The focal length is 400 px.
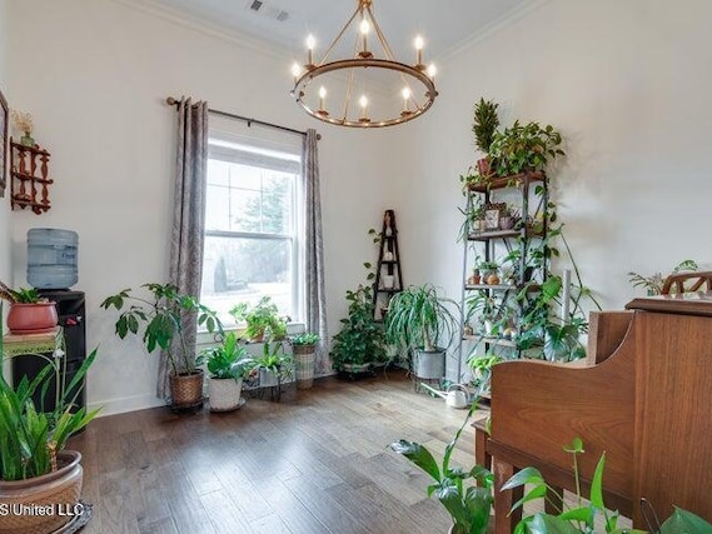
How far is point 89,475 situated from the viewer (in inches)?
90.0

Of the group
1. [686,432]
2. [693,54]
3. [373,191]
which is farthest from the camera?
[373,191]

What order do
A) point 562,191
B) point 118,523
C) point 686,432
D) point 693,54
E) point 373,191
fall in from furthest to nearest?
point 373,191 → point 562,191 → point 693,54 → point 118,523 → point 686,432

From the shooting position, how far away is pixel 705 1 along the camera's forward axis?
2.35m

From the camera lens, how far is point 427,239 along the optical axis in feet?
14.2

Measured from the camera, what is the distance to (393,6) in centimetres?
330

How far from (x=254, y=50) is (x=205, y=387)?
315 cm

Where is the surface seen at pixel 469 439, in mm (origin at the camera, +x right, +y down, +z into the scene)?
(780, 1177, 2715)

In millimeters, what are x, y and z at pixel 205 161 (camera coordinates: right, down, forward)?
(-1279, -900, 3506)

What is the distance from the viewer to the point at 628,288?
106 inches

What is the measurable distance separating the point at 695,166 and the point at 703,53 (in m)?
0.68

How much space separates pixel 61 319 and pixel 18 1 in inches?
90.0

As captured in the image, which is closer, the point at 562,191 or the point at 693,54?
the point at 693,54

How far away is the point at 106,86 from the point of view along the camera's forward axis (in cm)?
326

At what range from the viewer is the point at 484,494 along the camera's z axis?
44.8 inches

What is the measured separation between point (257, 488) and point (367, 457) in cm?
67

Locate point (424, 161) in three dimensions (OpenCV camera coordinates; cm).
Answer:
(76, -115, 439)

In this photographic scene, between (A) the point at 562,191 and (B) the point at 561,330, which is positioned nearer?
(B) the point at 561,330

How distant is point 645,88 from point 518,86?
1028mm

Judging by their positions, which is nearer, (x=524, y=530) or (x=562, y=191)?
(x=524, y=530)

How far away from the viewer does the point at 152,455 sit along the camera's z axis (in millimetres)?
2531

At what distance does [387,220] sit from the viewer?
15.3 ft

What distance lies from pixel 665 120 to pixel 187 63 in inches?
146
